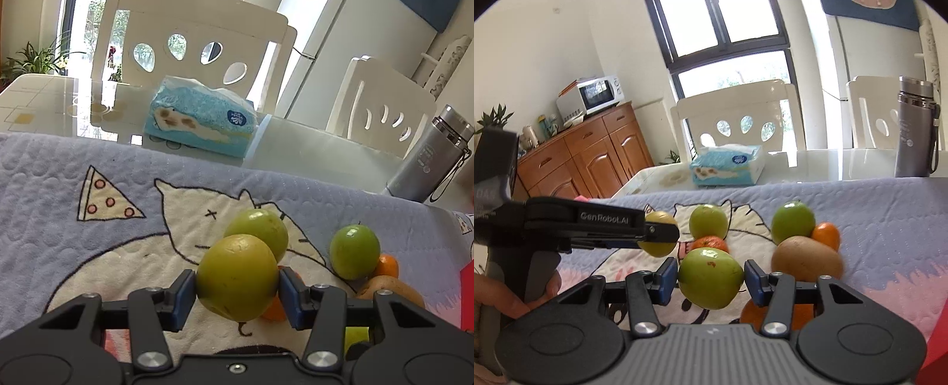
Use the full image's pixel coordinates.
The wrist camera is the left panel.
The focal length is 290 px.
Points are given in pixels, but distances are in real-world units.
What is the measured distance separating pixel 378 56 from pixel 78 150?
113.6 cm

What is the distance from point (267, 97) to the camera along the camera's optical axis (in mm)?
565

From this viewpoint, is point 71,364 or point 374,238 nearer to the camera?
point 71,364

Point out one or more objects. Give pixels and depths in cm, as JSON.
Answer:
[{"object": "grey flask", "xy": [431, 155], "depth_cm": 39.1}, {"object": "yellow-green fruit", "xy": [238, 277], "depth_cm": 12.4}, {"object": "cat-print cloth", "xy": [21, 213], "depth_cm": 17.6}, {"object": "blue tissue pack", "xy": [201, 119], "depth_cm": 33.1}]

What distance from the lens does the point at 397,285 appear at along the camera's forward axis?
8.04 inches

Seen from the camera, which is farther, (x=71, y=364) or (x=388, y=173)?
(x=388, y=173)

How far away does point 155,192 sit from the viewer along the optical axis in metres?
0.238

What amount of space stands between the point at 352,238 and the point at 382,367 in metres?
0.203

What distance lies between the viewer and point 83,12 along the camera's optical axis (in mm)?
1283

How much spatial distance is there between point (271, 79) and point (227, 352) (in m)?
0.510

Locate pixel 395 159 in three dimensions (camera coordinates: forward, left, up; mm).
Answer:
(597, -364, 79)

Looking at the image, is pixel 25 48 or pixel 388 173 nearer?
pixel 388 173

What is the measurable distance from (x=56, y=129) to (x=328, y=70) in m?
1.005

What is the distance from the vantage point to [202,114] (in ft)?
1.084

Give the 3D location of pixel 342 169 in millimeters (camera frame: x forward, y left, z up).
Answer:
(456, -173, 39)

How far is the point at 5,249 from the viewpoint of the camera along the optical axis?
0.152 meters

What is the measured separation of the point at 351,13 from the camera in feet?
2.822

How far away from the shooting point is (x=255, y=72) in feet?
1.768
